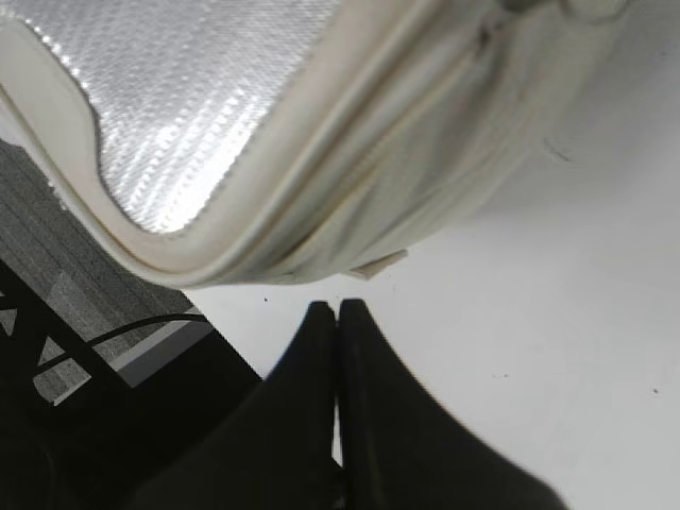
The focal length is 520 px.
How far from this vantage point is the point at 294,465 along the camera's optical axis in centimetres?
6.2

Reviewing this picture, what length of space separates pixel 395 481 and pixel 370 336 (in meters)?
0.04

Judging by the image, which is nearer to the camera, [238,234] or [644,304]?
[238,234]

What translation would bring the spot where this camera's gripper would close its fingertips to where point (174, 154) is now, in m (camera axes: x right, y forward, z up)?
(-0.040, 0.006, 0.045)

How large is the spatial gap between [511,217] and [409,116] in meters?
0.13

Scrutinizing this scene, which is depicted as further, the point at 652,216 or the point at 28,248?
the point at 28,248

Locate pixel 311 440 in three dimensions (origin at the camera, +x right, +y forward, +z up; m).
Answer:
(-0.004, 0.069, -0.027)

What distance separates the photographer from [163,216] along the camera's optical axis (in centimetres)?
12.9

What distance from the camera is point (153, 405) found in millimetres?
501

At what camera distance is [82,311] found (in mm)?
1542

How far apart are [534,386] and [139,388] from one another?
410 millimetres

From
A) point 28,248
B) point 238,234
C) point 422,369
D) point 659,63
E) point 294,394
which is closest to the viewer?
point 294,394

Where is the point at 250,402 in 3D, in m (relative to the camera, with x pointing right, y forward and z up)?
(-0.014, 0.080, -0.025)

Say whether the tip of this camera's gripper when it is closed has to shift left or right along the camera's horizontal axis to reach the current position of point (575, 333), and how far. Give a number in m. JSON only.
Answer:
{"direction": "right", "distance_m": 0.095}

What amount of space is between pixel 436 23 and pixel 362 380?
6.3 cm

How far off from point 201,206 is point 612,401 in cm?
17.7

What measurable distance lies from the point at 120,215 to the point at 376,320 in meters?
0.14

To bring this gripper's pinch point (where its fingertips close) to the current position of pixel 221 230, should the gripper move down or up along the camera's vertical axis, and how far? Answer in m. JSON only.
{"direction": "up", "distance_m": 0.027}

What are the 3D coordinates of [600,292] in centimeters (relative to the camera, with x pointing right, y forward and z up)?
(10.1, 20.5, -2.2)

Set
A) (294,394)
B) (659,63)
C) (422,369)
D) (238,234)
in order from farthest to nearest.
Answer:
1. (422,369)
2. (659,63)
3. (238,234)
4. (294,394)

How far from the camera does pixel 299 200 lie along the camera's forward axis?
0.11m

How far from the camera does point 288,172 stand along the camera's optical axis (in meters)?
0.11

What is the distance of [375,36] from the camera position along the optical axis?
95 mm

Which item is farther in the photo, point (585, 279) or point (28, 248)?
point (28, 248)

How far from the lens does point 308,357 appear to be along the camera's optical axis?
9.2 centimetres

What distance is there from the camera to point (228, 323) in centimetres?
29.5

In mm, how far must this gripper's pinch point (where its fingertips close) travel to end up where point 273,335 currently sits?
166
